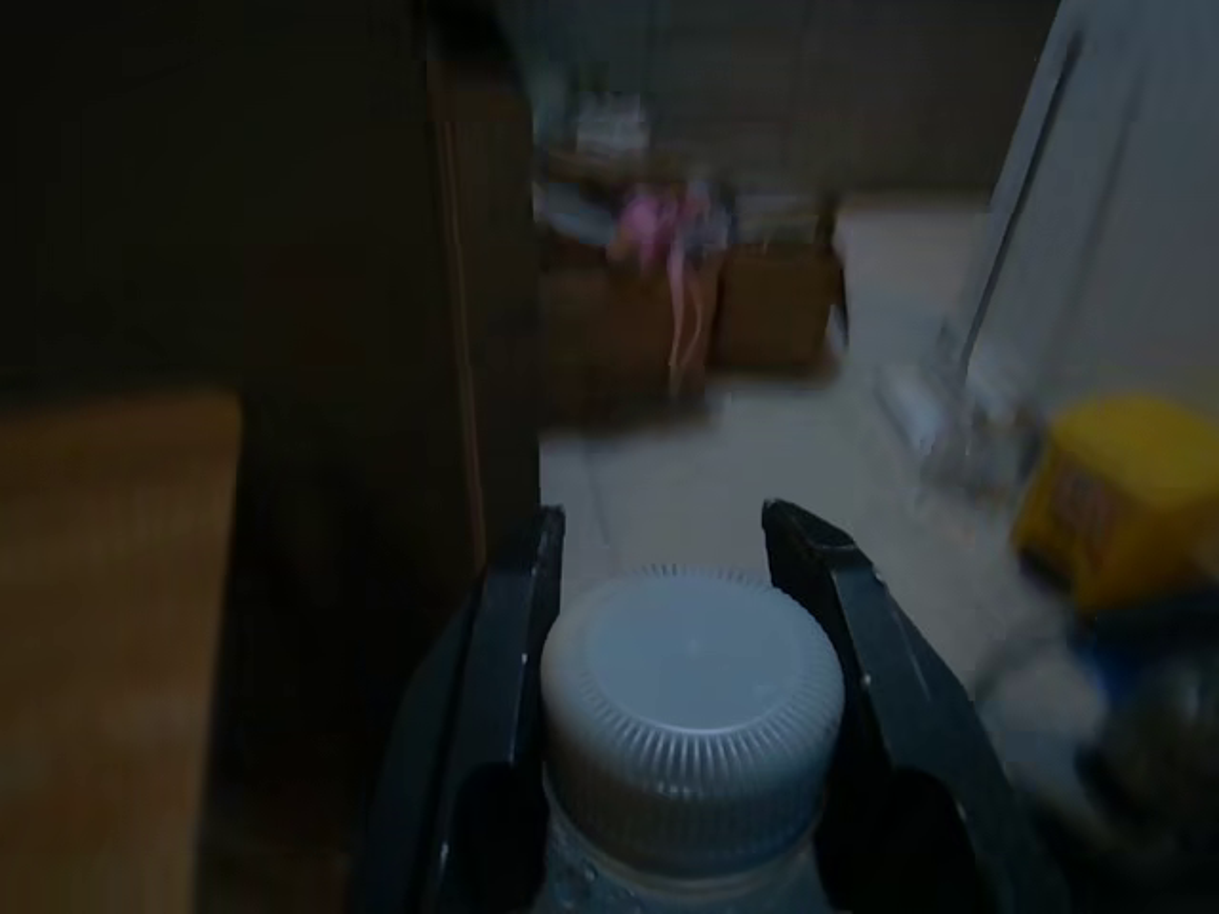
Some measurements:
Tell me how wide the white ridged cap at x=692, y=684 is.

26 mm

